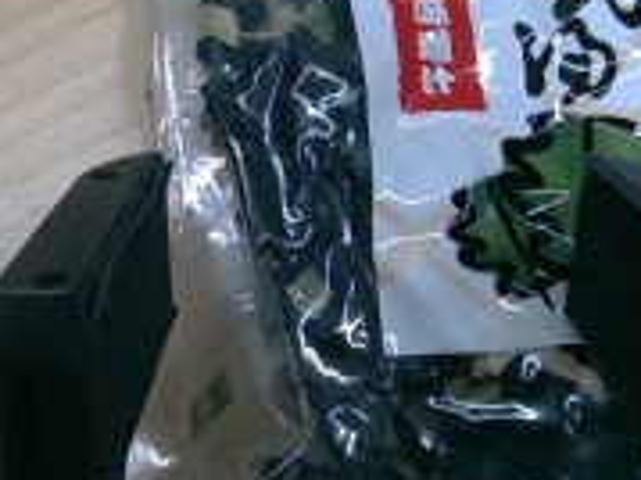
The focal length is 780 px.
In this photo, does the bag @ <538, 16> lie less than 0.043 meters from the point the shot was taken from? No
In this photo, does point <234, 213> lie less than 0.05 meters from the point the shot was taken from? No
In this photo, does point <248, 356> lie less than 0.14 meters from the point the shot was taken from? Yes
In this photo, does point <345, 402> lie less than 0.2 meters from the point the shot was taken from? Yes
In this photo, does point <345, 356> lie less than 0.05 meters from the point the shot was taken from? No
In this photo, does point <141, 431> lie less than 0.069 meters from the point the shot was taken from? No
